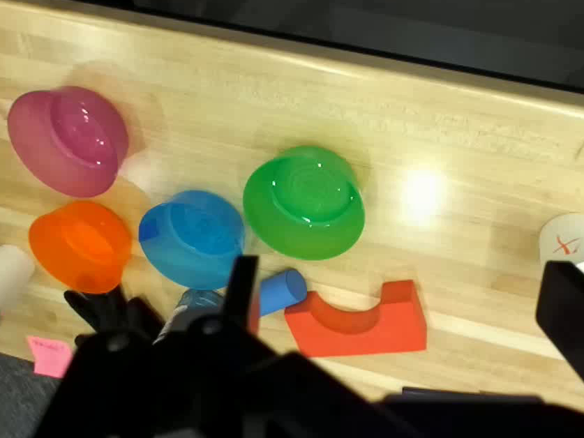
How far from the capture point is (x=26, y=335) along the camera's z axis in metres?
0.81

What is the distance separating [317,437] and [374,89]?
40.6cm

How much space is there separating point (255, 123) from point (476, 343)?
0.36m

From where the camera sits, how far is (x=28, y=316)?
0.78 meters

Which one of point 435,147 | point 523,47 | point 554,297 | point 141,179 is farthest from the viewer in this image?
point 523,47

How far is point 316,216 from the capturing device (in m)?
0.54

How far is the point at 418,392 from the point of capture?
2.190ft

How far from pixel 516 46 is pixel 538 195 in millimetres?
1018

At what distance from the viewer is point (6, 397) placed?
8.599ft

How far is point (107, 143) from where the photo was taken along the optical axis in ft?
1.82

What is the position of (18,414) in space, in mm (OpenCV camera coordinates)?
(-1416, 1016, 2698)

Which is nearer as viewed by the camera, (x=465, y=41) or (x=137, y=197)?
(x=137, y=197)

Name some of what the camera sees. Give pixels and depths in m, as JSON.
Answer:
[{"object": "red arch block", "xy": [365, 328], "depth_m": 0.573}, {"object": "blue cylinder", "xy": [282, 291], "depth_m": 0.572}, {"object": "white paper cup", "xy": [575, 245], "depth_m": 0.424}]

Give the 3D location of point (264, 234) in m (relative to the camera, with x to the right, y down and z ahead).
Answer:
(-0.028, 0.016, 0.523)

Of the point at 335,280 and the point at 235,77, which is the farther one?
the point at 335,280

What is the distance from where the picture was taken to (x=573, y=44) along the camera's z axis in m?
1.28

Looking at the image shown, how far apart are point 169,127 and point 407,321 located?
322 mm

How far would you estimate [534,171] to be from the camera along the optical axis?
0.46 meters
